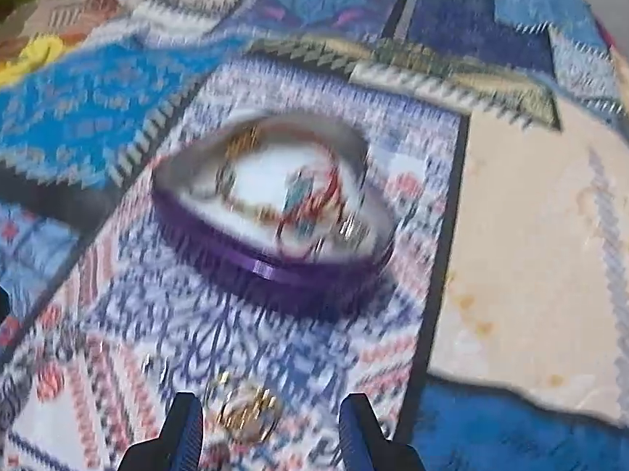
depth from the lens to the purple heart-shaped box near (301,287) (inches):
6.4
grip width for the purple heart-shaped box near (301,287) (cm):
8.6
